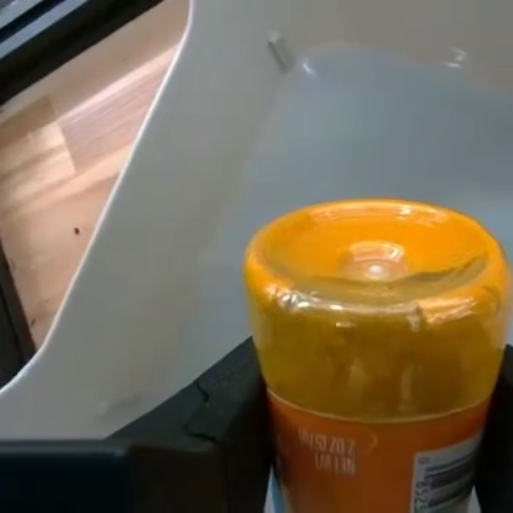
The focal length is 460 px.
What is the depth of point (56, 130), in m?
0.208
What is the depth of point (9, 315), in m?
0.194
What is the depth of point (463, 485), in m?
0.079
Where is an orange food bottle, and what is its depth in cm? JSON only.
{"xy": [378, 272], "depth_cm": 7.5}
